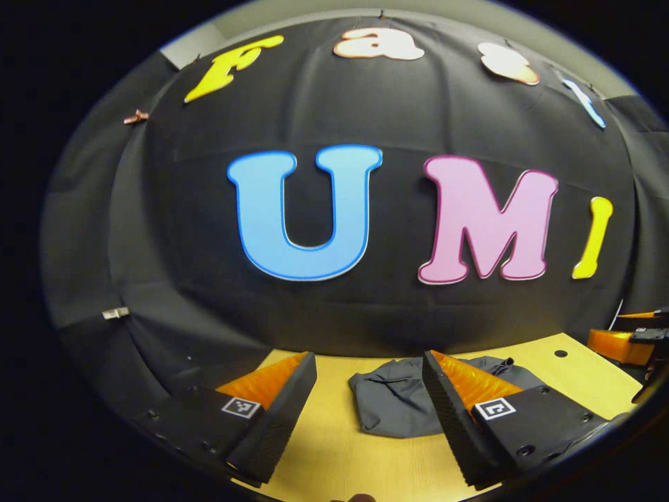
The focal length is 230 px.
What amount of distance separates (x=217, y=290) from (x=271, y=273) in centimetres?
20.5

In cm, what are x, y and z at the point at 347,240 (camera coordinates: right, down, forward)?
(2.7, -2.6, 47.1)

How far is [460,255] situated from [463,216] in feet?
0.320

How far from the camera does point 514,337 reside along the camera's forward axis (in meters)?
0.493

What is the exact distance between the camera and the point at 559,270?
0.380 metres

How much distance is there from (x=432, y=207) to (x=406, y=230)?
0.079 metres

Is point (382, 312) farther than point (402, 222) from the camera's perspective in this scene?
Yes

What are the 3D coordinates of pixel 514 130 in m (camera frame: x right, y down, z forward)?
(0.418, -0.350, 0.332)

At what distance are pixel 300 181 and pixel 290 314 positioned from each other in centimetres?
37.7

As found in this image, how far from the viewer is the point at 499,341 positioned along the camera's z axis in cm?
51.0

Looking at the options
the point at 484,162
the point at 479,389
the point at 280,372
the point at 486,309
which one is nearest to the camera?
the point at 479,389

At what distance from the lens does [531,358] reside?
0.421m

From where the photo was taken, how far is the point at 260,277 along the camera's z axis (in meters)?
0.536

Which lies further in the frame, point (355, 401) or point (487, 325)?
point (487, 325)

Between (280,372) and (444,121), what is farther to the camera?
(444,121)

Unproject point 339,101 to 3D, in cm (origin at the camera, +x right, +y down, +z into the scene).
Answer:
(-0.8, -39.3, 41.0)

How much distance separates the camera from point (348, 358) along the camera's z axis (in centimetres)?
61.5

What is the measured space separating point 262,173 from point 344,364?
0.620 m

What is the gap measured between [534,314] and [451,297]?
1.094ft

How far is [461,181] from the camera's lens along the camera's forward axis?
392 mm

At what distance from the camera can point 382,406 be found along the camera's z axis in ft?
1.293

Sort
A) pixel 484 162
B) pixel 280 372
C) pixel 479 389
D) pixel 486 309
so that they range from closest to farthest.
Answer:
pixel 479 389 < pixel 280 372 < pixel 484 162 < pixel 486 309

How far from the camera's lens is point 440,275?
0.447 meters
